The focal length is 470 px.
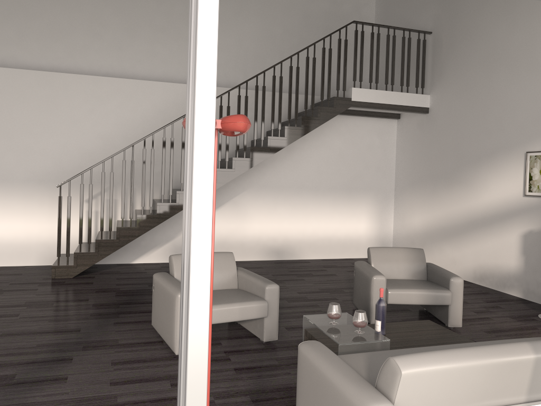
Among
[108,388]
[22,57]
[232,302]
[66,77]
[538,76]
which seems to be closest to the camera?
[108,388]

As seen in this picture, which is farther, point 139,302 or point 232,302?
point 139,302

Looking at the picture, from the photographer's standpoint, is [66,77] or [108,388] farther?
[66,77]

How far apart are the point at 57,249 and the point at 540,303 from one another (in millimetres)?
6364

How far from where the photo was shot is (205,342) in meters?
1.24

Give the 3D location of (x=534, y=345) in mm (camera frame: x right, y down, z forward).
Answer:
(1272, 774, 2251)

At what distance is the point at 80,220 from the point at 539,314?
5915 millimetres

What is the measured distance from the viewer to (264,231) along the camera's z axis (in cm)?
834

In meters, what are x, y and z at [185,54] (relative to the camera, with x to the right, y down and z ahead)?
(-1.61, -2.46, 8.83)

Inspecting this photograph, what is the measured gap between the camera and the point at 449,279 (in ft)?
15.6

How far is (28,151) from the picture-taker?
23.5 ft

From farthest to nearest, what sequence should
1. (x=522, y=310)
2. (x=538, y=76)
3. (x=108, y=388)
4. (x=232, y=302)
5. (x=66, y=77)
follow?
(x=66, y=77)
(x=538, y=76)
(x=522, y=310)
(x=232, y=302)
(x=108, y=388)

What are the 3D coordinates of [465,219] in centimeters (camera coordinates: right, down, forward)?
(300, 54, 722)

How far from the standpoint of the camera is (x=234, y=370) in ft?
11.7

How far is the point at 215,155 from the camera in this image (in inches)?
96.3

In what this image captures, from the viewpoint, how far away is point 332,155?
870 cm

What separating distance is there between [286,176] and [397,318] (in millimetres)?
3890

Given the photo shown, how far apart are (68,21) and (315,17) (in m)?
4.71

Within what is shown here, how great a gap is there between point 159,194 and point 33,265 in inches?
85.9

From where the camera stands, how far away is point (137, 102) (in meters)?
7.63

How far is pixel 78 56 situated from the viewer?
27.1 feet

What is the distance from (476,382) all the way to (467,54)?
6.27m
